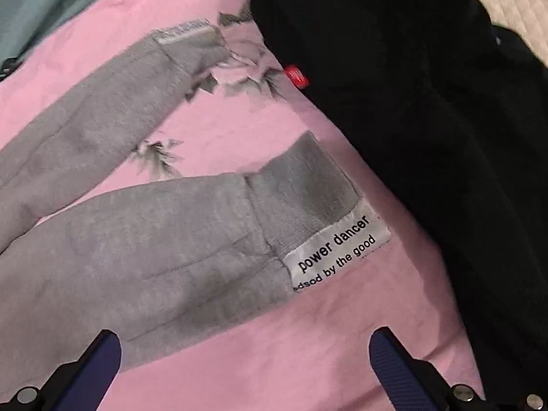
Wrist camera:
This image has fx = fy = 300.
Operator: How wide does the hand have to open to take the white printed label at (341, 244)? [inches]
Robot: 1.1 in
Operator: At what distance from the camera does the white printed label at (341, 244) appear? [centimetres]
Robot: 18.4 cm
